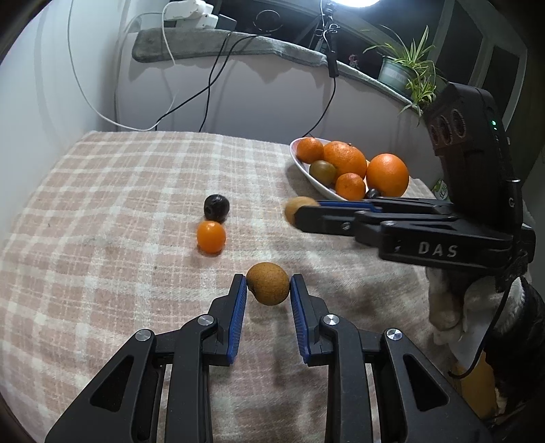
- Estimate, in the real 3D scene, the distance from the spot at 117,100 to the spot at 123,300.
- Estimated: 19.1 in.
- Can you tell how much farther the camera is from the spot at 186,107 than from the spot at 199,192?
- Around 7.3 in deeper.
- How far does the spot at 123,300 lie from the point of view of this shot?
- The camera is 4.5 in from the spot at 123,300.
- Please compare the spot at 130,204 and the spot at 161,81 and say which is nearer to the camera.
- The spot at 130,204, by the look of it.
